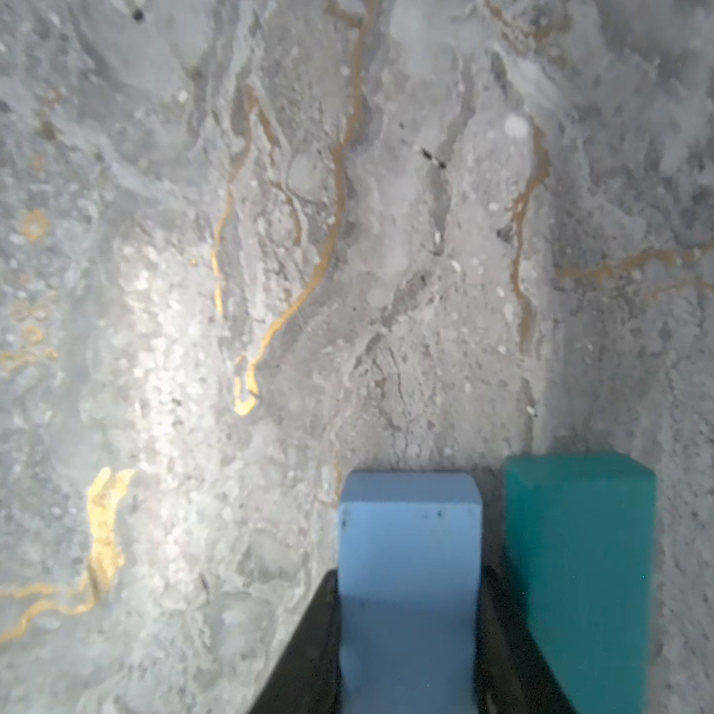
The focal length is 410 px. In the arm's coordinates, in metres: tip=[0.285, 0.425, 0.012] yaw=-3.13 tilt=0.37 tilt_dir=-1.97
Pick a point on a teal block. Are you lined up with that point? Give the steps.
Teal block: pixel (579, 516)
Spot straight below the gripper: (415, 593)
Error right in the image ≈ 0.030 m
Error up in the image ≈ 0.024 m
Image right, in the arm's axes = (cos(yaw), sin(yaw)) = (cos(-3.13), sin(-3.13)) = (-1.000, -0.012)
Image up, in the arm's axes = (-sin(yaw), cos(yaw)) = (0.012, -1.000)
Move = error right * image right + error up * image up = 0.030 * (-1.000, -0.012) + 0.024 * (0.012, -1.000) = (-0.030, -0.024) m
Goal = tip + move = (0.285, 0.425) + (-0.030, -0.024) = (0.255, 0.401) m
Length of the move = sqrt((-0.030)^2 + (-0.024)^2) = 0.038 m
Lined up (within 0.02 m)? 0.038 >= 0.02, so no
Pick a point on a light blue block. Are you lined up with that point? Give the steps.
Light blue block: pixel (412, 518)
Spot straight below the gripper: (415, 593)
Error right in the image ≈ -0.004 m
Error up in the image ≈ 0.025 m
Image right, in the arm's axes = (cos(yaw), sin(yaw)) = (cos(-3.13), sin(-3.13)) = (-1.000, -0.012)
Image up, in the arm's axes = (-sin(yaw), cos(yaw)) = (0.012, -1.000)
Move = error right * image right + error up * image up = -0.004 * (-1.000, -0.012) + 0.025 * (0.012, -1.000) = (0.004, -0.025) m
Goal = tip + move = (0.285, 0.425) + (0.004, -0.025) = (0.289, 0.400) m
Length of the move = sqrt(0.004^2 + (-0.025)^2) = 0.025 m
Lined up (within 0.02 m)? 0.025 >= 0.02, so no
